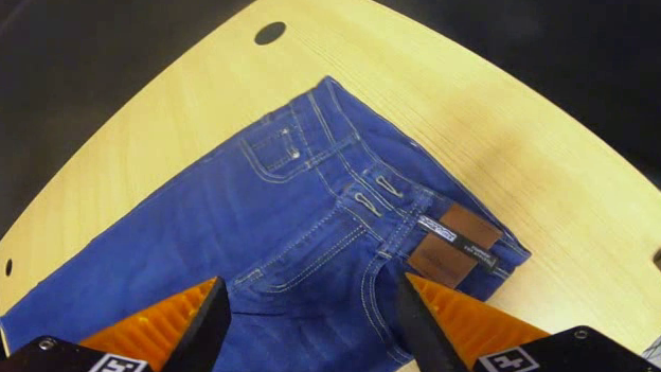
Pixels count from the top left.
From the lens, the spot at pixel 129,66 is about 481 millimetres away.
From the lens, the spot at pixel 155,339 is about 92 millimetres away.
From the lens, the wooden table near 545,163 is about 240 millimetres away.
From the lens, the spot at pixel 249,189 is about 331 millimetres away.
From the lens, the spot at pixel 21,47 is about 308 millimetres away.
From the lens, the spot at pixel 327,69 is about 378 millimetres away.
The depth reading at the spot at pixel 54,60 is 371 millimetres.
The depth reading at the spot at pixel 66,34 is 348 millimetres.
